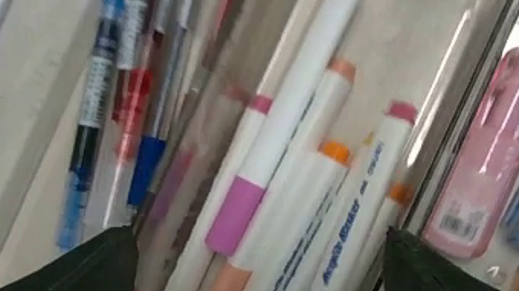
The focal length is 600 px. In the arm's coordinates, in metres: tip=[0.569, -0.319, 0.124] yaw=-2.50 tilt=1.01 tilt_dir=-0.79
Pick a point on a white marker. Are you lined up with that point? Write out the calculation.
White marker: pixel (327, 29)
Going straight down, the gripper lands at: (312, 241)
Gap right in the image ≈ 0.009 m
Gap up in the image ≈ 0.083 m
Image right, in the arm's axes = (cos(yaw), sin(yaw)) = (cos(-2.50), sin(-2.50)) = (-0.801, -0.598)
Image up, in the arm's axes = (-sin(yaw), cos(yaw)) = (0.598, -0.801)
Move = gap right × image right + gap up × image up = 0.009 × (-0.801, -0.598) + 0.083 × (0.598, -0.801) = (0.042, -0.072) m
Goal = tip + move = (0.569, -0.319) + (0.042, -0.072) = (0.611, -0.391) m
Distance to move = √(0.042² + (-0.072)²) = 0.083 m
Lined up (within 0.02 m)? 0.083 ≥ 0.02, so no
